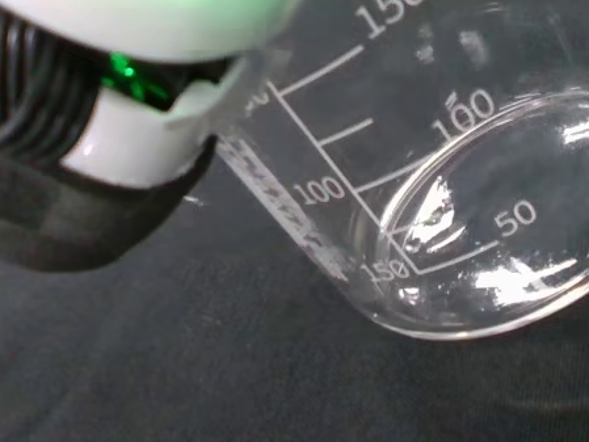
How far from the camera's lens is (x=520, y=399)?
133 mm

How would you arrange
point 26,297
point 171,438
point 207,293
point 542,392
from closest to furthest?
point 542,392, point 171,438, point 207,293, point 26,297

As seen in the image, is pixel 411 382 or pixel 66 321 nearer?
pixel 411 382

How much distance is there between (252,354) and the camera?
0.173 m

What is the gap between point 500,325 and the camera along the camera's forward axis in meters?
0.143

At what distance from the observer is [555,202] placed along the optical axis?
0.450 feet

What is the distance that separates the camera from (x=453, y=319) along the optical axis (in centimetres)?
14.7

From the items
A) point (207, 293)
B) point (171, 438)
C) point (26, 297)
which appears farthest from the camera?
point (26, 297)

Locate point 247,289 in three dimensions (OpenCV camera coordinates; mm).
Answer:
(-11, 16, 190)

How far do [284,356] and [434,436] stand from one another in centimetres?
4.2

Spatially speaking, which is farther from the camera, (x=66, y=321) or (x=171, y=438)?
(x=66, y=321)

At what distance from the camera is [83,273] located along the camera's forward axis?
236mm

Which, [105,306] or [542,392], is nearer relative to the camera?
[542,392]

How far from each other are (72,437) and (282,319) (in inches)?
2.28

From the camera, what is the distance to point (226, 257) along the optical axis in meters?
0.204

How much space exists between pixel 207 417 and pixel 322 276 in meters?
0.040

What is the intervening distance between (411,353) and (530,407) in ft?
0.086

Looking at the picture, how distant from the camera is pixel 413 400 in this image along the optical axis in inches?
5.65

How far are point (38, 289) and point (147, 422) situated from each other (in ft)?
0.282

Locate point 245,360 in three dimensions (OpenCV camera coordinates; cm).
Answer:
(-1.1, 3.0, 17.3)

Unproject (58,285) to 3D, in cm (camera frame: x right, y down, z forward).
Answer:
(-7.1, 1.9, 23.9)

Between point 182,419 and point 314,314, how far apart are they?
0.119 feet

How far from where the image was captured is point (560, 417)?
0.417 feet
